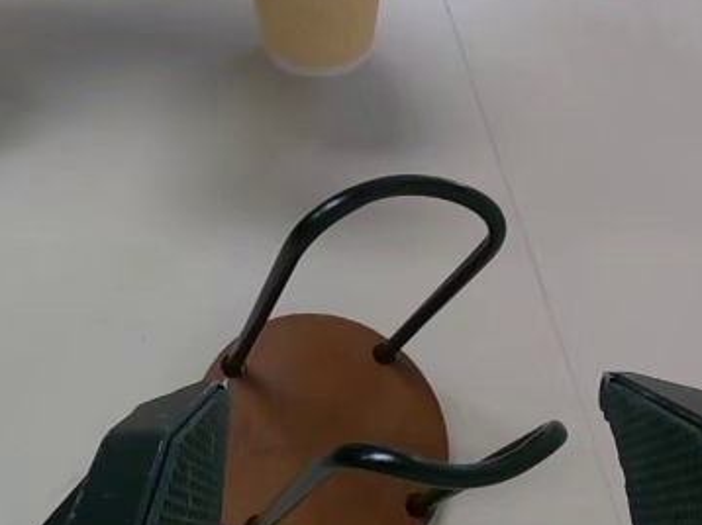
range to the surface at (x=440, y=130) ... 0.400 m
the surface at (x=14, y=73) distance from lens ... 0.341 m
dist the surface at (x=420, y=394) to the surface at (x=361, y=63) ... 0.180 m
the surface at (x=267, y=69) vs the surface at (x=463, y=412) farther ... the surface at (x=267, y=69)
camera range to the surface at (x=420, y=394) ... 0.316 m
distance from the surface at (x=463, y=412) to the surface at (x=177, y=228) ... 0.144 m
